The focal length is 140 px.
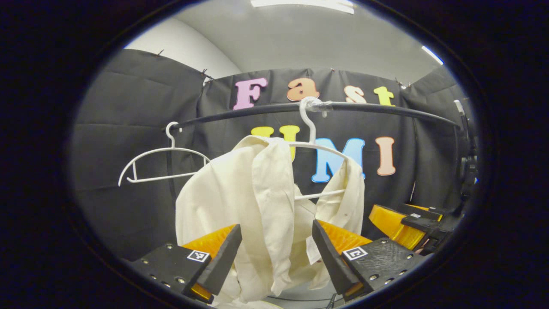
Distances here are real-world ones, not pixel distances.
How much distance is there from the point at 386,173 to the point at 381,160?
128 mm

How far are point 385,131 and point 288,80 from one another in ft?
2.917

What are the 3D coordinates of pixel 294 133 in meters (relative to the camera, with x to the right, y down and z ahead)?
(0.137, -0.174, 0.885)

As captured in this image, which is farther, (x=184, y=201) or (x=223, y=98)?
(x=223, y=98)

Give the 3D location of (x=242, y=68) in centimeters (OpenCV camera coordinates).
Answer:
(-65.2, -211.3, 225.6)

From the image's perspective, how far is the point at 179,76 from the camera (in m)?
0.787

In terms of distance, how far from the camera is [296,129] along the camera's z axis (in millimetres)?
884

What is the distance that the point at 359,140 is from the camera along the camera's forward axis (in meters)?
0.807

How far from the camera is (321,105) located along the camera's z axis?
0.765 ft

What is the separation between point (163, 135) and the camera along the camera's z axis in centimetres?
74.5

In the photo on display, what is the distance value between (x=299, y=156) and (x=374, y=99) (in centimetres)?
82.6

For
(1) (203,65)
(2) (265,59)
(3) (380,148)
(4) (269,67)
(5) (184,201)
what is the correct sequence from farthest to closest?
(4) (269,67) → (2) (265,59) → (1) (203,65) → (3) (380,148) → (5) (184,201)

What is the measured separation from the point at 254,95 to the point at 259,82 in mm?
157

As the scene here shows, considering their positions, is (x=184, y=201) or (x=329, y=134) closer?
(x=184, y=201)

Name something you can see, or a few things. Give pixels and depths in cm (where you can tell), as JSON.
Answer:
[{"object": "empty white hanger", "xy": [158, 165]}, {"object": "black rail", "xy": [377, 108], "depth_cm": 20.9}, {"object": "cream shirt", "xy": [253, 206], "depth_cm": 16.6}]

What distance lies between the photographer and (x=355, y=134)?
821 millimetres

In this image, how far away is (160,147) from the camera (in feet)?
2.384

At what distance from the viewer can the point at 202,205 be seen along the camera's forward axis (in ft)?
0.490
